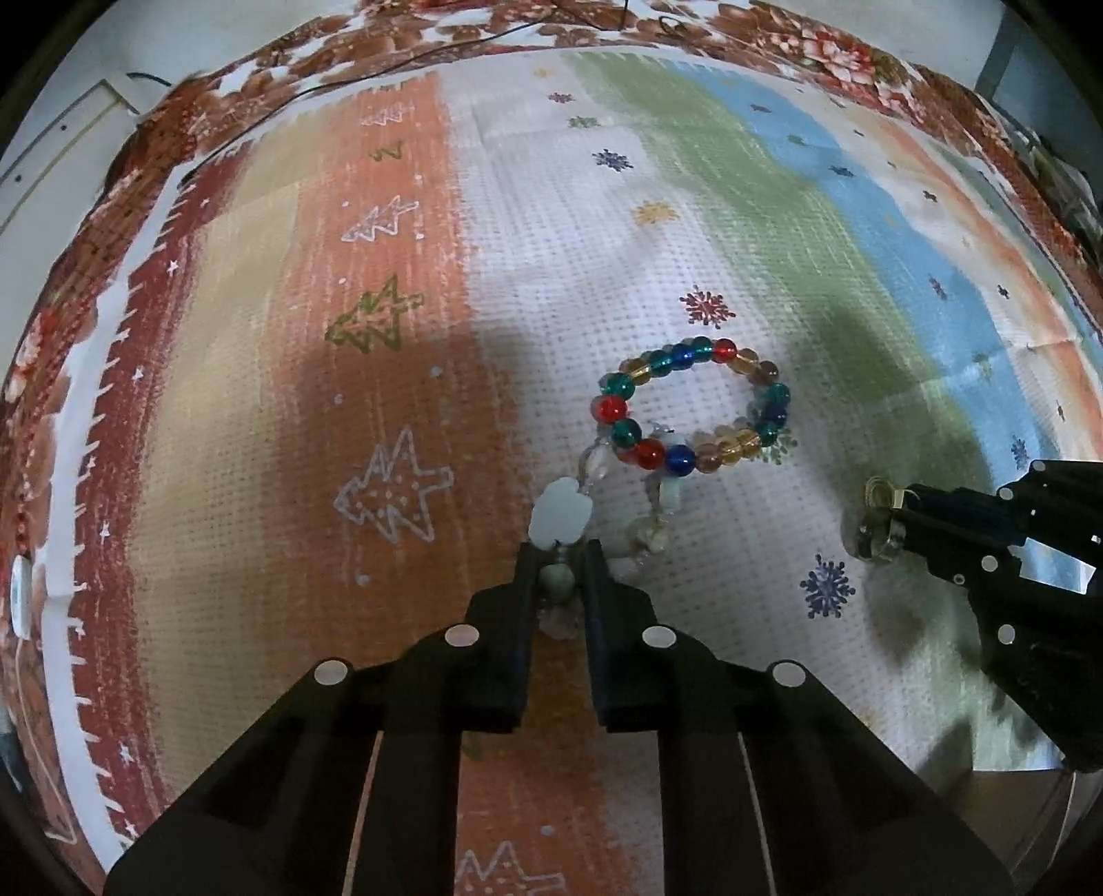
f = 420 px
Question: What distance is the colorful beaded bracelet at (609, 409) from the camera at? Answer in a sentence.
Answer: The z-distance from the camera to the colorful beaded bracelet at (609, 409) is 13.5 cm.

